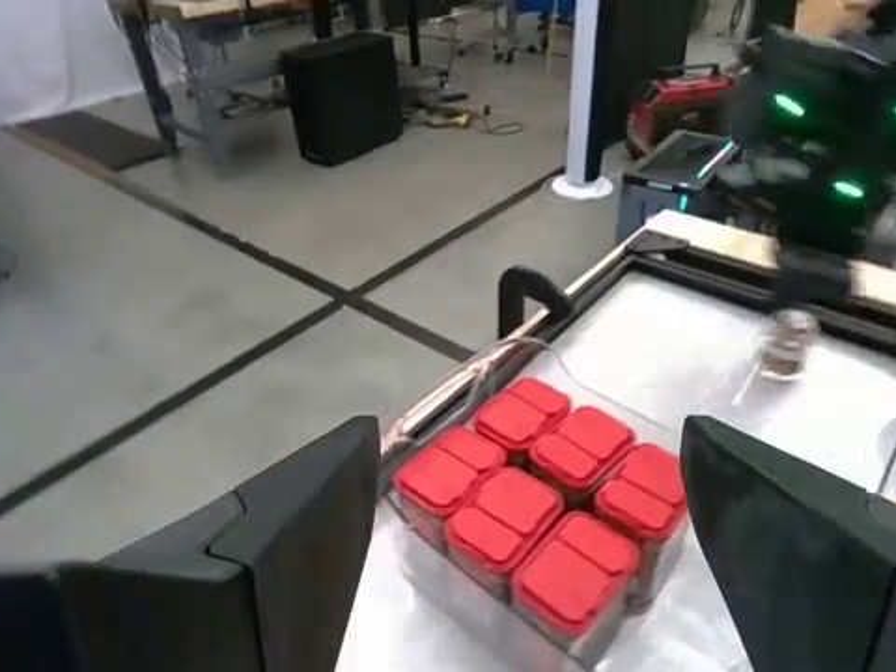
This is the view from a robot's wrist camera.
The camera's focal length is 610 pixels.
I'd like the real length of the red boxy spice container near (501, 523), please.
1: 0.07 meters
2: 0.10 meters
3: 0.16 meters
1
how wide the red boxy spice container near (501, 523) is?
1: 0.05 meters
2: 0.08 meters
1
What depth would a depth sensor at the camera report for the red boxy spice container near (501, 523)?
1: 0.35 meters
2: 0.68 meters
1
